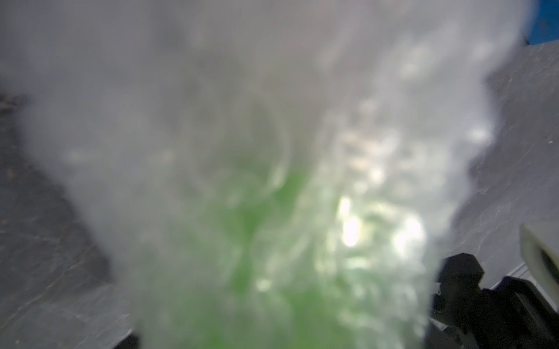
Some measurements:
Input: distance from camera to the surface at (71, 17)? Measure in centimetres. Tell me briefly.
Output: The surface at (71, 17) appears at a camera distance of 6.6 centimetres.
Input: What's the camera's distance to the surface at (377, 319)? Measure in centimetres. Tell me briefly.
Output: The range from the camera to the surface at (377, 319) is 8.4 centimetres.
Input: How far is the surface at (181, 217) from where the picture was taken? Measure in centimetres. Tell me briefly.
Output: The surface at (181, 217) lies at roughly 9.8 centimetres from the camera.
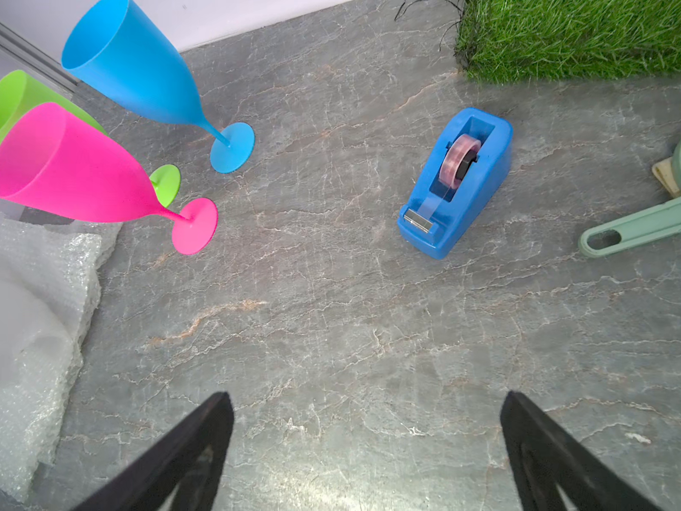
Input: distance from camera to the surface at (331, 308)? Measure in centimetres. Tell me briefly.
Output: The surface at (331, 308) appears at a camera distance of 29.2 centimetres.
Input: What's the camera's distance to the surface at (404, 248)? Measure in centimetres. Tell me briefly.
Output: The range from the camera to the surface at (404, 248) is 27.8 centimetres.
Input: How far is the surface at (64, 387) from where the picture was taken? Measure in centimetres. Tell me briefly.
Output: The surface at (64, 387) lies at roughly 40.7 centimetres from the camera.
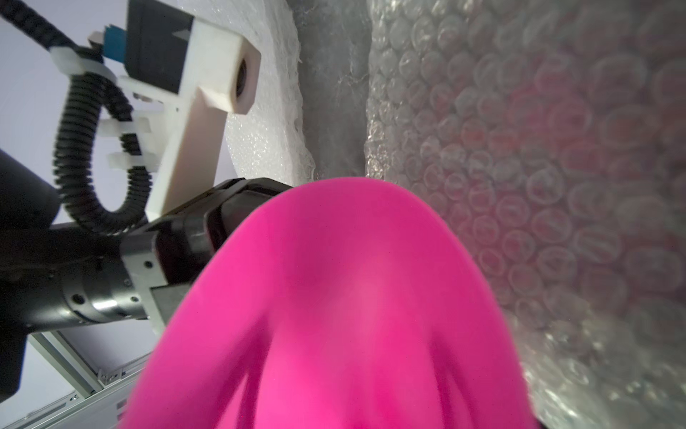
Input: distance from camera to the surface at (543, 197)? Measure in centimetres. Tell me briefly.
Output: The surface at (543, 197) appears at a camera distance of 7.7 centimetres.
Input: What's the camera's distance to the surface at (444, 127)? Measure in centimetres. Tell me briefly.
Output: The range from the camera to the surface at (444, 127) is 9.8 centimetres.
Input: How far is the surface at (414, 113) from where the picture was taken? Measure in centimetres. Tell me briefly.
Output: The surface at (414, 113) lies at roughly 10.7 centimetres from the camera.
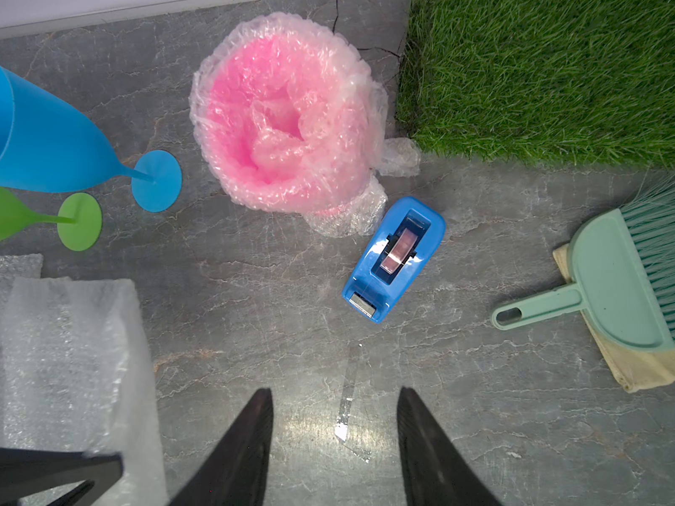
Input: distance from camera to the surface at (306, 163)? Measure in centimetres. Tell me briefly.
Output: The surface at (306, 163) appears at a camera distance of 15.5 centimetres.
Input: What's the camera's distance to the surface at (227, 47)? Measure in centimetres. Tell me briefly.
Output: The range from the camera to the surface at (227, 47) is 15.1 centimetres.
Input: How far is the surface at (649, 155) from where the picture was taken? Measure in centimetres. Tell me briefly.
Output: The surface at (649, 155) lies at roughly 24.7 centimetres from the camera.
